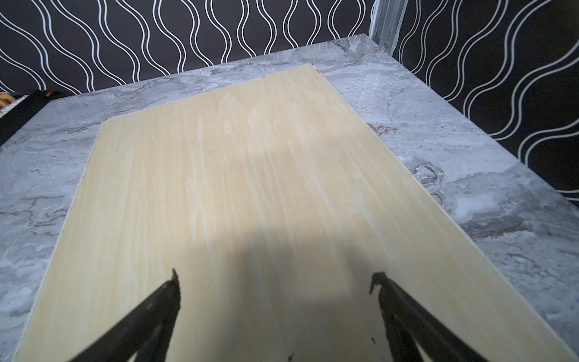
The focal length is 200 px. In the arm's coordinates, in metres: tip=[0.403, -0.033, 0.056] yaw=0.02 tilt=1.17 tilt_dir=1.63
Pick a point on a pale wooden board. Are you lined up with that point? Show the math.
Pale wooden board: pixel (244, 184)
Where the gripper would land if lowered straight down: (287, 310)
Offset right in the picture ≈ -0.038 m
Offset up in the picture ≈ 0.093 m
Picture right, in the arm's axes = (cos(yaw), sin(yaw)) = (cos(0.02), sin(0.02)) = (1.000, 0.020)
Picture up, in the arm's axes = (-sin(yaw), cos(yaw)) = (-0.020, 1.000)
Move = offset right × picture right + offset up × picture up = -0.038 × (1.000, 0.020) + 0.093 × (-0.020, 1.000) = (-0.040, 0.092) m
Target = tip + move = (0.403, -0.033) + (-0.040, 0.092) = (0.363, 0.059) m
Distance to move = √((-0.040)² + 0.092²) = 0.100 m
Lined up (within 0.02 m)? 0.100 ≥ 0.02, so no
